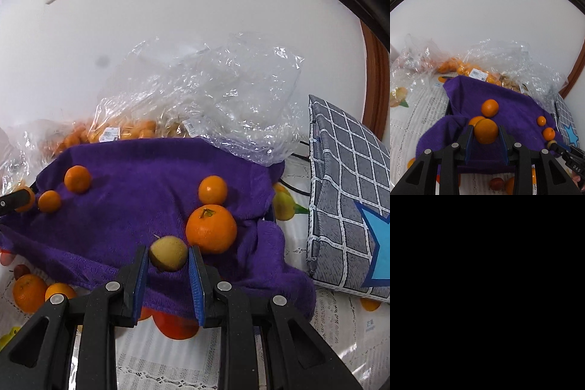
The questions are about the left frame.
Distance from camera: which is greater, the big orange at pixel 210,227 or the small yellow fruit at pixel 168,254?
the big orange
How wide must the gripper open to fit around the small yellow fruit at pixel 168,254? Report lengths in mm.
roughly 24 millimetres
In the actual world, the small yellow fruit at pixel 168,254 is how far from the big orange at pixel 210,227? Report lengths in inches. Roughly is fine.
roughly 2 inches
